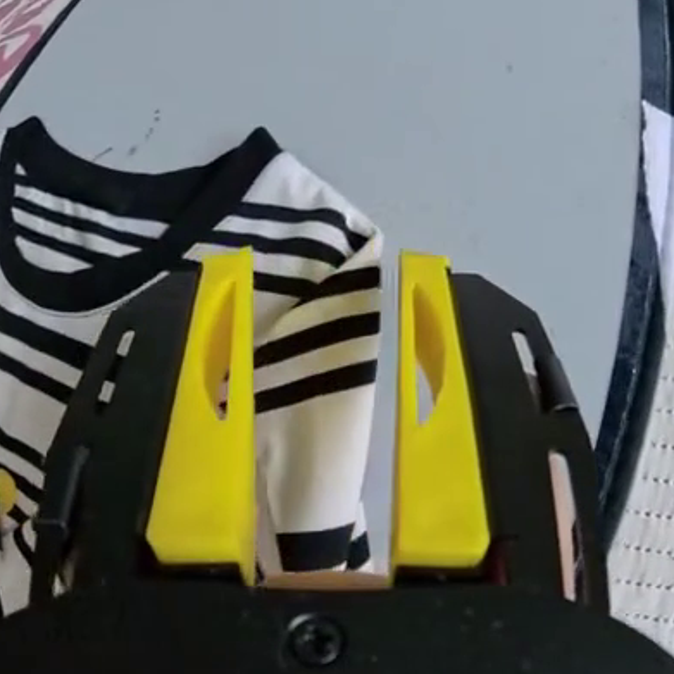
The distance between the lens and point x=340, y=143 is 323 mm.
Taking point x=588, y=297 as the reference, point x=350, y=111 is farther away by 70 mm.
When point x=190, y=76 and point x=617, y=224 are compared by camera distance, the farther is point x=190, y=76.
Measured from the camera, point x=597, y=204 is 268 mm away.
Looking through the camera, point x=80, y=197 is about 372 mm away.
